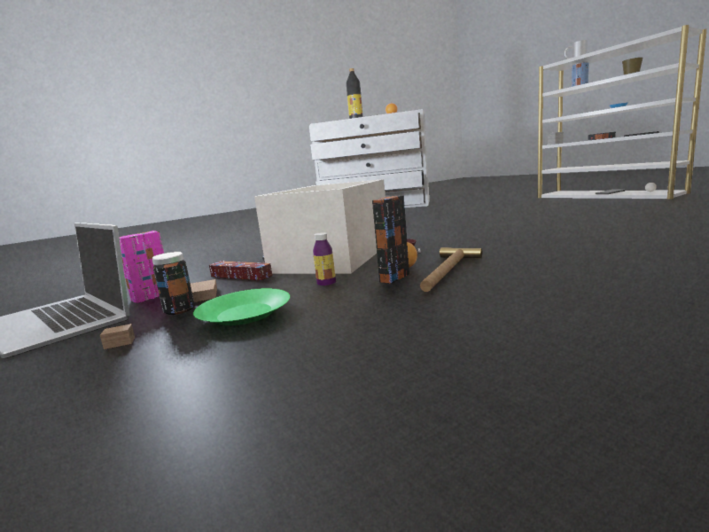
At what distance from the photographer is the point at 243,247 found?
5.276ft

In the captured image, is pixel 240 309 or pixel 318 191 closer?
pixel 240 309

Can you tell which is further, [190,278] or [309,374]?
[190,278]

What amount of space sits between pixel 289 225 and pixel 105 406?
64.4 centimetres

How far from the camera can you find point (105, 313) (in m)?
0.88

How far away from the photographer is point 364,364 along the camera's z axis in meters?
0.56

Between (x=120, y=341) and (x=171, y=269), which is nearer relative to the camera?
(x=120, y=341)

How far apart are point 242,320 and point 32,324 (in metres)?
0.50

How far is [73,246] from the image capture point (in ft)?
7.23

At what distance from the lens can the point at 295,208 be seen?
1056 millimetres

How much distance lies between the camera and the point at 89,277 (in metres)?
1.01

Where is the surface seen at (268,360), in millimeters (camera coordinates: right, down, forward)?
(-131, 143, 605)

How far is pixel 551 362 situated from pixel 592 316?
179 mm

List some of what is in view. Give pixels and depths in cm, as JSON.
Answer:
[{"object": "box", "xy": [141, 264], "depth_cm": 98.2}, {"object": "bottle", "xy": [323, 260], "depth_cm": 95.1}]

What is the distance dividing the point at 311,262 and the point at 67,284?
830mm

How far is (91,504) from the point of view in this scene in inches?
14.20

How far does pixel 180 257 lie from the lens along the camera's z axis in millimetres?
856

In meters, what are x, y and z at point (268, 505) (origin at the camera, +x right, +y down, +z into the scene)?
(-0.073, 0.204, 0.338)
